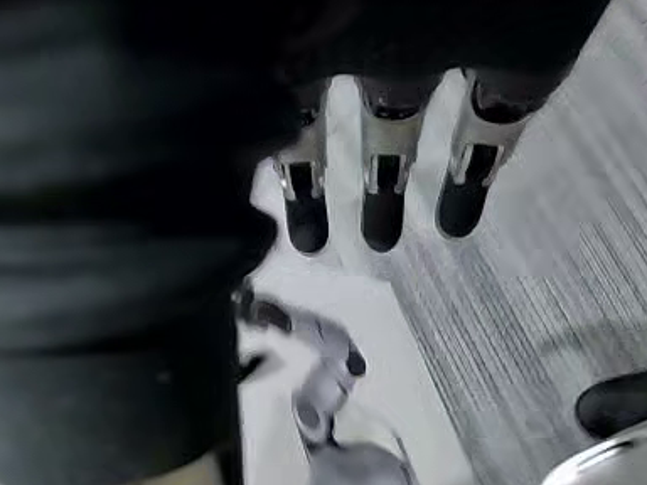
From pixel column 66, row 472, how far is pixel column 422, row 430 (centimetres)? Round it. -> 50 centimetres
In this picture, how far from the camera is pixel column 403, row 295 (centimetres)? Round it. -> 64 centimetres
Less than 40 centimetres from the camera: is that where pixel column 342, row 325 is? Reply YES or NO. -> NO
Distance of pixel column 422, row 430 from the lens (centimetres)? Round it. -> 51 centimetres
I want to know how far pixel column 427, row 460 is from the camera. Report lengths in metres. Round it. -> 0.48 metres
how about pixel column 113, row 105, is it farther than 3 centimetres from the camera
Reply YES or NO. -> YES
